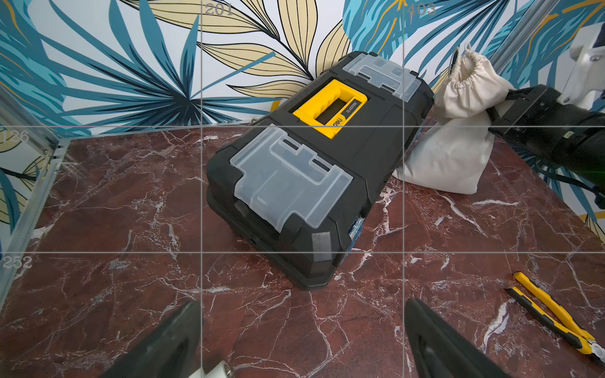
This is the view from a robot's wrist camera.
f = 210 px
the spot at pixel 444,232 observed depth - 443 mm
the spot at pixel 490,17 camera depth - 547 mm
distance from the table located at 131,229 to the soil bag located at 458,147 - 608 mm
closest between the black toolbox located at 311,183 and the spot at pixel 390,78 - the black toolbox located at 311,183
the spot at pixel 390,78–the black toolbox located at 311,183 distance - 275 mm
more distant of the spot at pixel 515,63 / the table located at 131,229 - the spot at pixel 515,63
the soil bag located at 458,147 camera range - 387 mm
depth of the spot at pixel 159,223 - 388 mm
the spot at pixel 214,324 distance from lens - 318 mm
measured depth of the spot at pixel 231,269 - 361 mm
